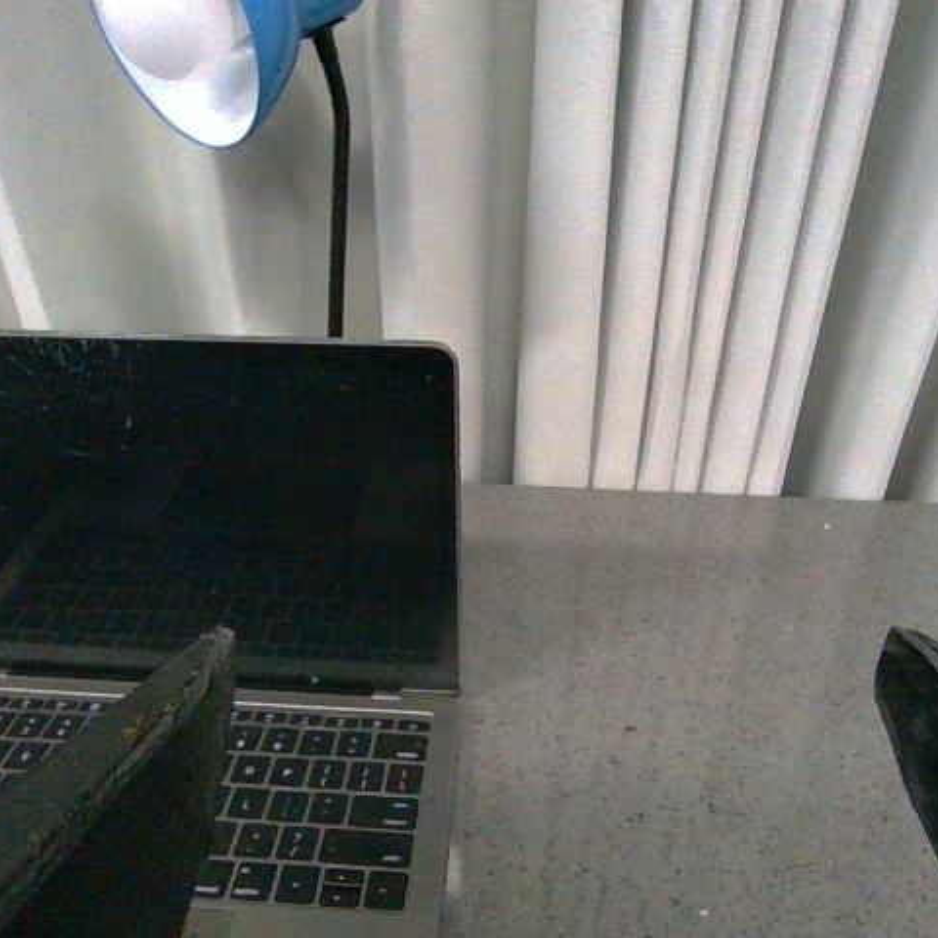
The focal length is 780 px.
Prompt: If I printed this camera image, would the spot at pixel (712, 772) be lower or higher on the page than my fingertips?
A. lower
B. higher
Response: A. lower

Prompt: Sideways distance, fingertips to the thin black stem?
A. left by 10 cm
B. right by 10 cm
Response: A. left by 10 cm

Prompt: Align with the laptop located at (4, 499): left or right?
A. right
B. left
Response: B. left

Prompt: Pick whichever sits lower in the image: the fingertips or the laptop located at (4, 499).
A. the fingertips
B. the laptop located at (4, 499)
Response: A. the fingertips

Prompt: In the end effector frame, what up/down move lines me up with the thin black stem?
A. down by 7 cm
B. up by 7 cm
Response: B. up by 7 cm

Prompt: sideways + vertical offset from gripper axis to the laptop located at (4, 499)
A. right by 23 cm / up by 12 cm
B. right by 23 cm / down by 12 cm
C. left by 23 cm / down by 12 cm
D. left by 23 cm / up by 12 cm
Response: C. left by 23 cm / down by 12 cm

